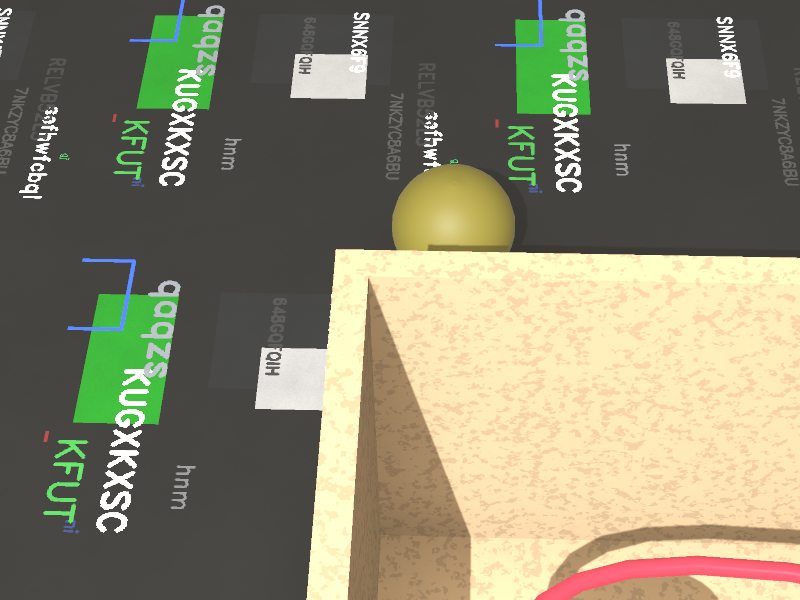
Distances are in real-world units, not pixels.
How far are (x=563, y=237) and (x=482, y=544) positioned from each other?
0.176 m

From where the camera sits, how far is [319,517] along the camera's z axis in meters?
0.453

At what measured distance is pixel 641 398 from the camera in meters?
0.558

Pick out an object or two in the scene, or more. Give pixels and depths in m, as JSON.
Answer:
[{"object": "ball", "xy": [453, 212], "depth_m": 0.685}]

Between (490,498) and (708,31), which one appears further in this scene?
(708,31)

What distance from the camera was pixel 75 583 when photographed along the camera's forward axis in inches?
24.86

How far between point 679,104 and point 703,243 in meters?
0.095

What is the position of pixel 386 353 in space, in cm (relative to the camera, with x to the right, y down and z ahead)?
(-0.5, 1.9, 54.3)

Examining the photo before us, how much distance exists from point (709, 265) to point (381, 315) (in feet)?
0.363

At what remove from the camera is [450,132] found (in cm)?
79.1

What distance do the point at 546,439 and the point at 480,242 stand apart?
0.134 m

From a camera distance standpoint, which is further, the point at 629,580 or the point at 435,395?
the point at 629,580

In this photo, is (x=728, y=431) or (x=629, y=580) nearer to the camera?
(x=728, y=431)

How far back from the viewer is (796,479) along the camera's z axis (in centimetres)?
59.6

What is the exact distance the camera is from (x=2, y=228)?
754 mm

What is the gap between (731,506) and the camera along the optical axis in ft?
2.011

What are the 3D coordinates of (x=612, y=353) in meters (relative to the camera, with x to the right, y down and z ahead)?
(0.074, 0.019, 0.538)

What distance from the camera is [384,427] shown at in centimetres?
57.9
